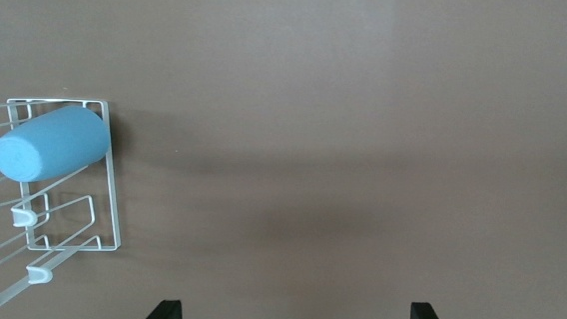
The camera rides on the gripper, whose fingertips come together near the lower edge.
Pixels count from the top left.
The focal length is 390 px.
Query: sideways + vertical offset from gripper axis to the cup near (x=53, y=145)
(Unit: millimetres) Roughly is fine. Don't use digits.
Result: left two hundred ninety millimetres, then up fifty-eight millimetres
